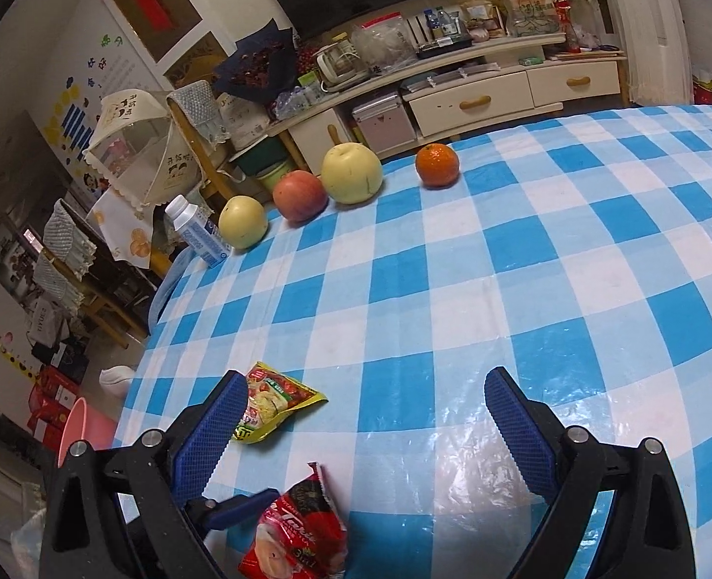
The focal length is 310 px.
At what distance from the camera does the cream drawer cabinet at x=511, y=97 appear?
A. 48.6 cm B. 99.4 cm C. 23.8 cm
B.
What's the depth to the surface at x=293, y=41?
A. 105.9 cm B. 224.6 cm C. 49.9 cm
A.
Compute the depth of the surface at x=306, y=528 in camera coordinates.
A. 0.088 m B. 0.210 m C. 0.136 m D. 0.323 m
C.
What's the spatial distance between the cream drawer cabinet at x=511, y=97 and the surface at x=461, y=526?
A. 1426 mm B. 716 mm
A.
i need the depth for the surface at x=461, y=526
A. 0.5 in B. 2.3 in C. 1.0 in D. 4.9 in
D.
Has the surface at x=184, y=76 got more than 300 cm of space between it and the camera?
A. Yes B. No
B.
